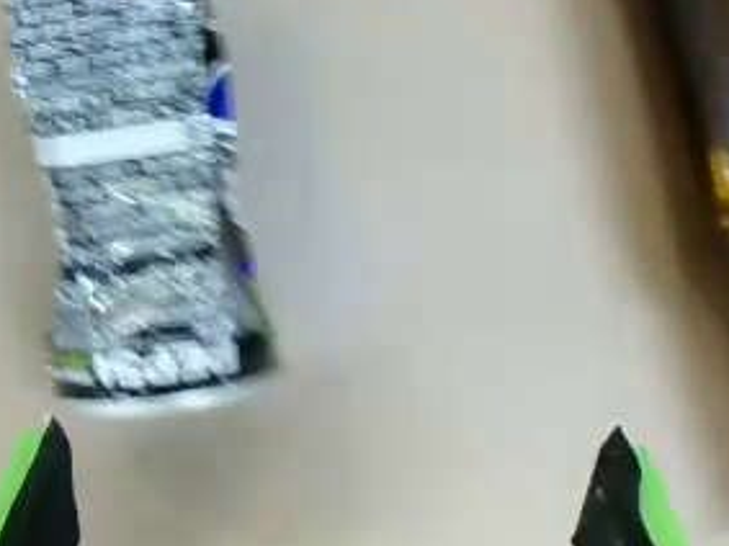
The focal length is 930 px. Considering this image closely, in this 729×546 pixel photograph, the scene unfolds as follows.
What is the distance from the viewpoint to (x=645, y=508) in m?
0.120

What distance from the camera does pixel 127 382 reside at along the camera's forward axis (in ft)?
0.563

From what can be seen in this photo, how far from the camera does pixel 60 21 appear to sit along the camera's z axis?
0.555 feet

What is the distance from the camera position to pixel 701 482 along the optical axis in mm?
256
